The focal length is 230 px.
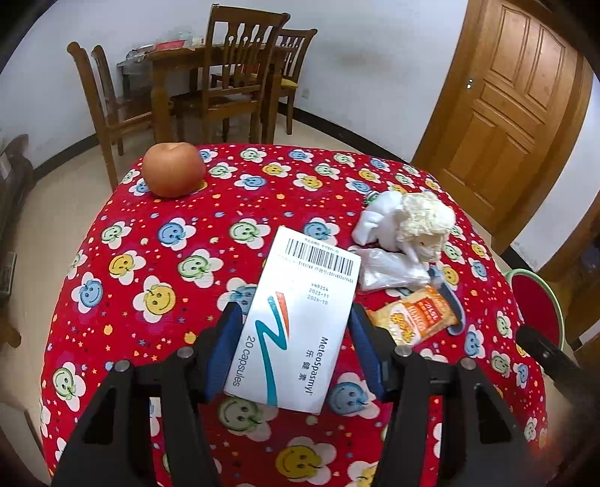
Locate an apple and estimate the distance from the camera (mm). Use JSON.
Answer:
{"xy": [173, 169], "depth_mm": 210}

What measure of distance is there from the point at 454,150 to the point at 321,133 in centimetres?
114.3

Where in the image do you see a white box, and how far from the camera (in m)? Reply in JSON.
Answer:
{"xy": [300, 318], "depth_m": 0.106}

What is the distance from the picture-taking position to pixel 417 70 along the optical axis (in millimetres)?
1055

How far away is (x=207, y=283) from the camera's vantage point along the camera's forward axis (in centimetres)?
17.5

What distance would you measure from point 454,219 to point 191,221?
0.249m

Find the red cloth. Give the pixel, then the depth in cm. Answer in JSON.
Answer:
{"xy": [150, 239], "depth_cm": 19.2}

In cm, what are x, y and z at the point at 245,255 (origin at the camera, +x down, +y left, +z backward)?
(0.6, 4.5, -20.0)

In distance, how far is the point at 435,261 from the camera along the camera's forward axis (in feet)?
0.616

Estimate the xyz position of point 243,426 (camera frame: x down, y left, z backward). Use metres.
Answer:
(0.112, 0.034, -0.111)

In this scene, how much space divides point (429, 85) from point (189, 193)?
1652 mm

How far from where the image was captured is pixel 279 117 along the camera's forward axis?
1.988 meters

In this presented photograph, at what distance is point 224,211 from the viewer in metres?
0.233

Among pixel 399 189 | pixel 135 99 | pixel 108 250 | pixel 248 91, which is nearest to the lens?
pixel 108 250

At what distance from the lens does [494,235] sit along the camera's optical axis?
133.3 cm

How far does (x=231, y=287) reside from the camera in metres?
0.177

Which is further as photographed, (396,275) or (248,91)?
(248,91)

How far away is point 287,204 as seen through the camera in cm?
25.5

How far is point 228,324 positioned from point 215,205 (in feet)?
0.575

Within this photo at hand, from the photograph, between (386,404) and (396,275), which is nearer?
(386,404)
